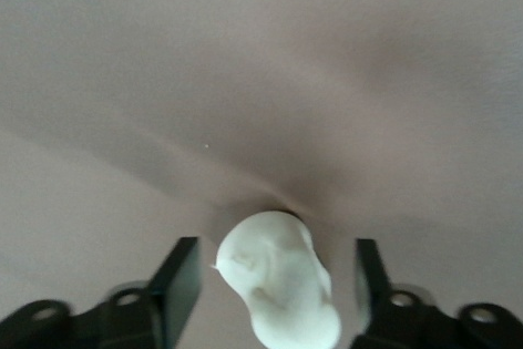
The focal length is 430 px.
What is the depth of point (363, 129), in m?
0.172
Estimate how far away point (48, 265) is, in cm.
22.2
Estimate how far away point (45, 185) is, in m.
0.205
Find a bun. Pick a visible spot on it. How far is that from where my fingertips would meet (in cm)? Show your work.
Where the fingertips would meet: pixel (275, 275), depth ~ 16.4 cm
Bun: pixel (277, 284), depth ~ 17.1 cm
Forward = object depth - fingertip depth = 17.1 - 16.4 = 0.7 cm
Right of the fingertips ~ 0.0 cm
Down from the fingertips ~ 0.6 cm
Total distance = sqrt(forward**2 + right**2 + down**2) = sqrt(0.7**2 + 0.0**2 + 0.6**2) = 0.9 cm
